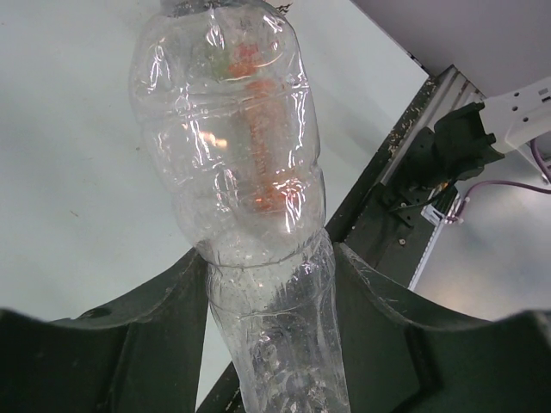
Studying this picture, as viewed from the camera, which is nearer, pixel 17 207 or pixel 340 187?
pixel 17 207

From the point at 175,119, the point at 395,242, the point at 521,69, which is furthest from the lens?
the point at 521,69

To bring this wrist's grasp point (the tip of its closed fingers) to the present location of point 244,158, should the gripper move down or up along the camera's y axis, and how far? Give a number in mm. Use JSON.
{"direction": "up", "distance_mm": 39}

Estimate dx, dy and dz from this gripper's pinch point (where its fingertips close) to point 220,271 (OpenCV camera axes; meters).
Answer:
(-0.021, 0.007, -0.014)

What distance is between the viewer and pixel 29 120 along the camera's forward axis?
1.237ft

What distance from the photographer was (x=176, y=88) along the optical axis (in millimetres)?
134

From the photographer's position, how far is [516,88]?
67.5cm

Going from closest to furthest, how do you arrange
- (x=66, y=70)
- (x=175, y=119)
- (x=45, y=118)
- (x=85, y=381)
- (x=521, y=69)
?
(x=85, y=381) < (x=175, y=119) < (x=45, y=118) < (x=66, y=70) < (x=521, y=69)

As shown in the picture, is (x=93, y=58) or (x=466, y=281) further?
(x=466, y=281)

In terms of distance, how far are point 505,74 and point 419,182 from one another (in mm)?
350

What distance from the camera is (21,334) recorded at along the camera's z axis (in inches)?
1.58

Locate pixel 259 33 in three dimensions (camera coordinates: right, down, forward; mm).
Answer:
(-8, -72, 137)

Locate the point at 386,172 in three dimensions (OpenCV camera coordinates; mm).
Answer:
(176, -60, 548)

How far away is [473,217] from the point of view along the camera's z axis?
58.5 centimetres

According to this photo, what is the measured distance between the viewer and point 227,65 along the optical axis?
136 mm

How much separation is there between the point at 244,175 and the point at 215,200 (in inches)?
0.63

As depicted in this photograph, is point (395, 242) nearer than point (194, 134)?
No

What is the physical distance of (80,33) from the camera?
1.419ft

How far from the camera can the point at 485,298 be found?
0.536 metres

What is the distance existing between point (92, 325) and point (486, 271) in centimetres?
63.1

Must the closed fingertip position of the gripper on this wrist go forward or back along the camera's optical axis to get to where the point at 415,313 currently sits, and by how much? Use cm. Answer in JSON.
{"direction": "back", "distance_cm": 7.8}

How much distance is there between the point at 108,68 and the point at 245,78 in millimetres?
380

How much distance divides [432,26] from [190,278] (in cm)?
77.1

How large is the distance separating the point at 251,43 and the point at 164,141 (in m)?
0.054

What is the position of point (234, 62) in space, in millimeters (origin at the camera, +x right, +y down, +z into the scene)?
(-18, -60, 137)

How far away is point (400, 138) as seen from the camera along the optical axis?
597 mm

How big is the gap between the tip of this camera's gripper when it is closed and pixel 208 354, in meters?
0.275
